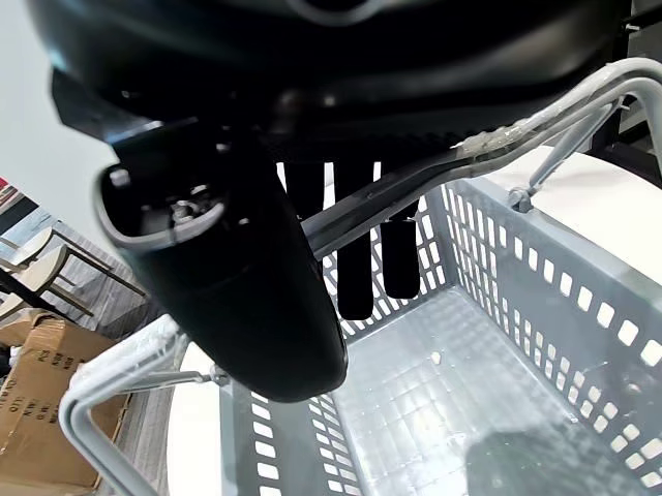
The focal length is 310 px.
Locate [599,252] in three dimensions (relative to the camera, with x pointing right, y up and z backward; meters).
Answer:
(0.159, 0.004, -0.183)

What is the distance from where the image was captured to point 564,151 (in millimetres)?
168

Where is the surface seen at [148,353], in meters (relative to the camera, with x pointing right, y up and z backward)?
(-0.063, -0.033, -0.109)

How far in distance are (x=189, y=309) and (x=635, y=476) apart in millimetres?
341

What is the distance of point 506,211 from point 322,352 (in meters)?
0.223

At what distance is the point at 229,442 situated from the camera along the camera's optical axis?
0.209 meters

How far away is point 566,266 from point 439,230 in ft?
0.563

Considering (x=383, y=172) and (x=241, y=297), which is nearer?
(x=241, y=297)

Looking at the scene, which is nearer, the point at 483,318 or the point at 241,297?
the point at 241,297

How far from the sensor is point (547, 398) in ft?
0.945

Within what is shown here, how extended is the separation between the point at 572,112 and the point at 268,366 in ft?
0.414

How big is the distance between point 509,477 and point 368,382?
16.4 centimetres

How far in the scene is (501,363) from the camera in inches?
12.86

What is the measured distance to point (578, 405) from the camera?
10.26 inches

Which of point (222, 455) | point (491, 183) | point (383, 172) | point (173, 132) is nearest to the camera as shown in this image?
point (173, 132)

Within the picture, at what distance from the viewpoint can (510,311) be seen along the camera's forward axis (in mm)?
306

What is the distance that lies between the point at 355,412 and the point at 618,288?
289mm

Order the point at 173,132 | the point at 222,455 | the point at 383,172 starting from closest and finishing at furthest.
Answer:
the point at 173,132
the point at 383,172
the point at 222,455

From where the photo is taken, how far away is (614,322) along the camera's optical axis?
185 mm

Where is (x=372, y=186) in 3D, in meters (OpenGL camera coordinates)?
(0.012, 0.021, -0.089)

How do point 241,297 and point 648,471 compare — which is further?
point 648,471

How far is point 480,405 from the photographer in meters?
0.312

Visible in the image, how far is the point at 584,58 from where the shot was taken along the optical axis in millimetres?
52
